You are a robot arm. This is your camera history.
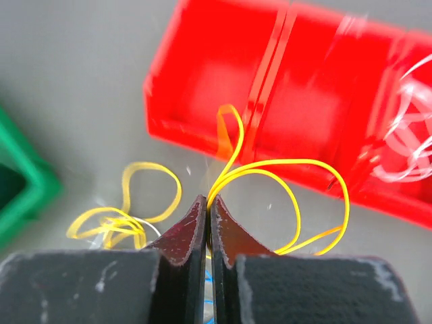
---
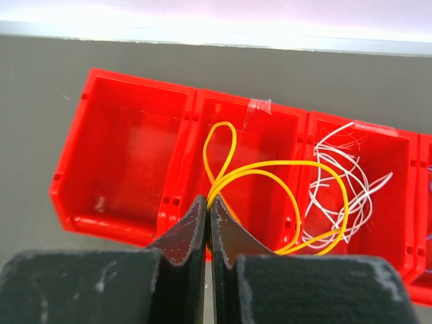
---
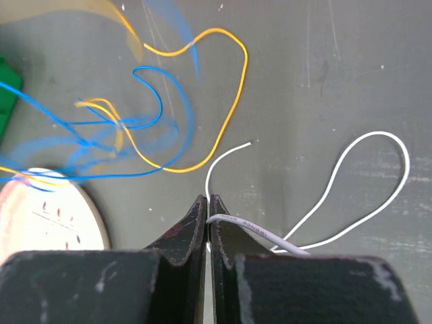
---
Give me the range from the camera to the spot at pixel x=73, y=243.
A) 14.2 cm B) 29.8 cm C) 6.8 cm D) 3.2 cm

B)

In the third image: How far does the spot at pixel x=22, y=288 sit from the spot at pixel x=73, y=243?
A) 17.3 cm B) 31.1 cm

B)

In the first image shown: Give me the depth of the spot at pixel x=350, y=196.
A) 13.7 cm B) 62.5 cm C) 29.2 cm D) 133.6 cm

C)

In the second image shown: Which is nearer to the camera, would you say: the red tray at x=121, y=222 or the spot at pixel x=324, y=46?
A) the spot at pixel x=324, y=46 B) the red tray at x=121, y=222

B)

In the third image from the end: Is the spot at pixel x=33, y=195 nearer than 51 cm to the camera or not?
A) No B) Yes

B)

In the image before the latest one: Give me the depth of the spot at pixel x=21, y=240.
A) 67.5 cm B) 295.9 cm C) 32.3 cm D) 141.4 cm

C)

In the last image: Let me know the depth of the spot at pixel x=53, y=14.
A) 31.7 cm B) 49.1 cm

A)

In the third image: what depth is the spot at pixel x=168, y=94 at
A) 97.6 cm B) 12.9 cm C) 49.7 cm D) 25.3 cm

D)

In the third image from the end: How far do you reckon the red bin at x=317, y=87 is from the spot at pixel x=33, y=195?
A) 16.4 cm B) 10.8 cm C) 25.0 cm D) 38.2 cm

D)

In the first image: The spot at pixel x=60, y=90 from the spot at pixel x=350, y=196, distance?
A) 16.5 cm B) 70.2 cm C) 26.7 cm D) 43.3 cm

D)

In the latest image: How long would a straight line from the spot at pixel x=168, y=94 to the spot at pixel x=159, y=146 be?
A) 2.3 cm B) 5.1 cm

B)

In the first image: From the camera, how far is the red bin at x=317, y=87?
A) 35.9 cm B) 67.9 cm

A)

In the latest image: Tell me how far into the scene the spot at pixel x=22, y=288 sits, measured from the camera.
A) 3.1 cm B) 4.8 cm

A)

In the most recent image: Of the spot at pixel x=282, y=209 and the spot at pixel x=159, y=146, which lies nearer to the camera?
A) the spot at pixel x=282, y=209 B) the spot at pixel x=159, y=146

A)

